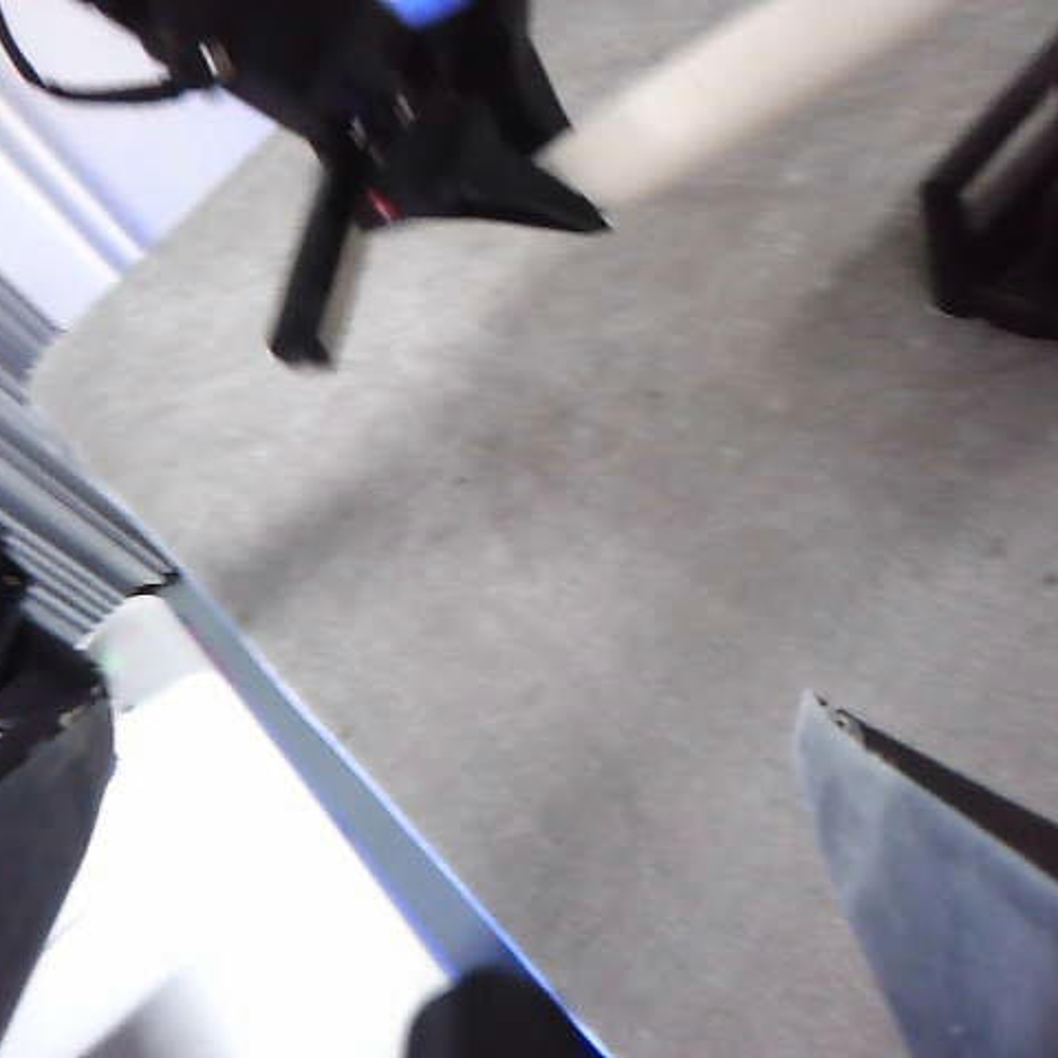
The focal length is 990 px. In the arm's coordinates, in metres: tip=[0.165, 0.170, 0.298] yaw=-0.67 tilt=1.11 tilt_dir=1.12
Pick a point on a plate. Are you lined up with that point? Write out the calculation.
Plate: at (748, 80)
Spot straight below the gripper: below the picture
Offset right in the picture ≈ 0.065 m
Offset up in the picture ≈ 0.267 m
Picture right, in the arm's axes = (cos(yaw), sin(yaw)) = (cos(-0.67), sin(-0.67)) = (0.784, -0.621)
Picture up, in the arm's axes = (-sin(yaw), cos(yaw)) = (0.621, 0.784)
Move = offset right · picture right + offset up · picture up = 0.065 · (0.784, -0.621) + 0.267 · (0.621, 0.784) = (0.217, 0.169) m
Goal = tip + move = (0.165, 0.170) + (0.217, 0.169) = (0.382, 0.339) m
Length of the move = √(0.217² + 0.169²) = 0.275 m
Lined up (within 0.02 m)? 0.275 ≥ 0.02, so no
